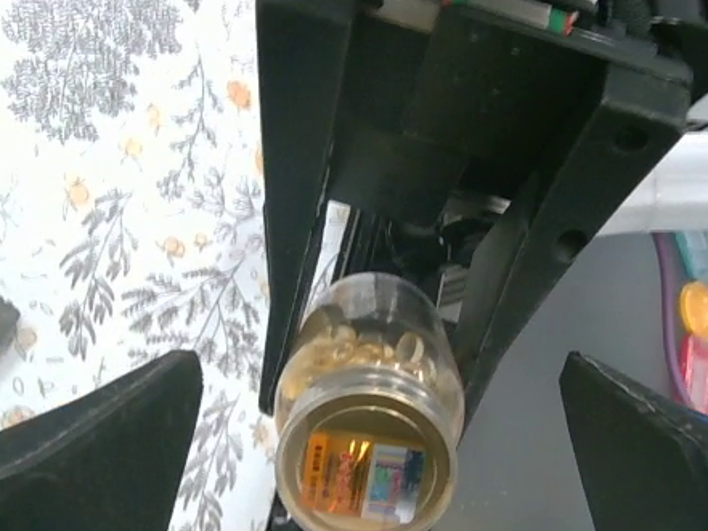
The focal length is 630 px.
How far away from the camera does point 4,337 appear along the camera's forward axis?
1.046 ft

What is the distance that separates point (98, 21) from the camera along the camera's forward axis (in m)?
0.414

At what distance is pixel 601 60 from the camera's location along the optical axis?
0.456ft

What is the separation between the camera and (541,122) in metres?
0.162

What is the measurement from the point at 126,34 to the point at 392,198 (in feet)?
0.967

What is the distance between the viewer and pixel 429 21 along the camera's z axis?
149 millimetres

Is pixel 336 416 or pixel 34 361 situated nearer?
pixel 336 416

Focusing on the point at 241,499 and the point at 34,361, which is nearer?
the point at 34,361

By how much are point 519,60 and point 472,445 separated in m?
0.409

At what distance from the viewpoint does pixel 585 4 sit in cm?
14.3

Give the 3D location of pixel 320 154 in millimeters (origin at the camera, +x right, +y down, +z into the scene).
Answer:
(-8, -28, 160)

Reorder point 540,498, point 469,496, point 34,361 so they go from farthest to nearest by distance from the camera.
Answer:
point 540,498
point 469,496
point 34,361

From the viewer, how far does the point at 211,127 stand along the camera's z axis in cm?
44.1

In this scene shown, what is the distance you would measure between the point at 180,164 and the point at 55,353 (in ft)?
0.471

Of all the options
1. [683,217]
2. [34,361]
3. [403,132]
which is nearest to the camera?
[403,132]

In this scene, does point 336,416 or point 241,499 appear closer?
point 336,416

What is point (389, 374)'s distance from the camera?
0.468 feet

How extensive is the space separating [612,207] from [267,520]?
0.315 metres

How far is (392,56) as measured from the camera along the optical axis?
6.31 inches

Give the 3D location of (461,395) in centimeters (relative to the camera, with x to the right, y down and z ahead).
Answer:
(3.0, 3.6, 17.0)

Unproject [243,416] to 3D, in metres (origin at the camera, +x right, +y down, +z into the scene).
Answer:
(-0.070, 0.096, 0.399)

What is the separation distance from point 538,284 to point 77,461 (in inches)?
4.73
